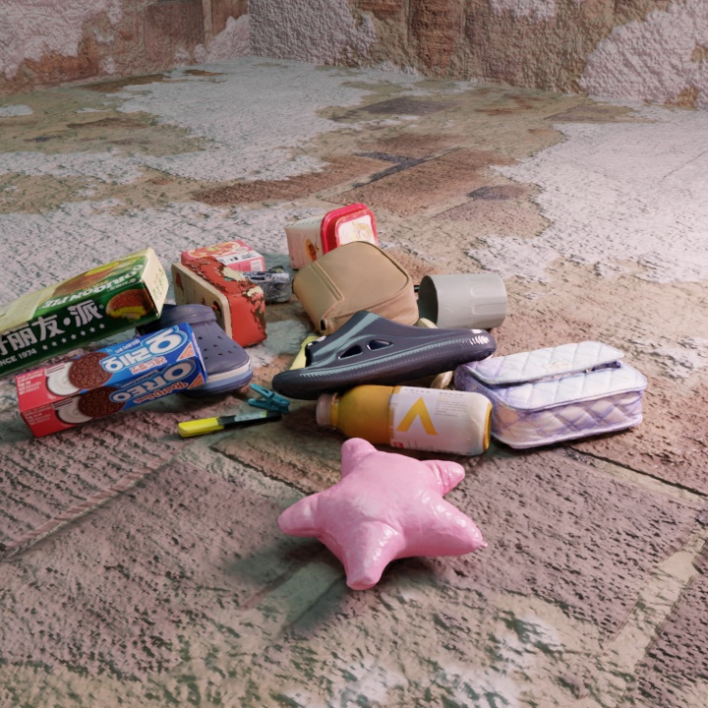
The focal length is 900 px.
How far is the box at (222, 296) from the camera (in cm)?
126.5
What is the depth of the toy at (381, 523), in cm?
82.5
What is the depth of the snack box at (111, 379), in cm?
102.2
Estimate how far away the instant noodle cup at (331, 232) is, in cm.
146.8
